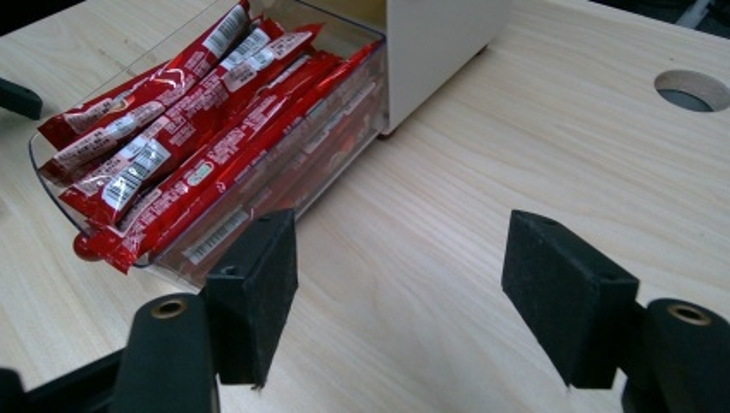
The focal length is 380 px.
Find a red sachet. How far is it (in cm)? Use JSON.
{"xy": [123, 243], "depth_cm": 15.5}
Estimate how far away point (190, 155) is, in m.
0.18
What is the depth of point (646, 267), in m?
0.20
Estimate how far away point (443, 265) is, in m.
0.21
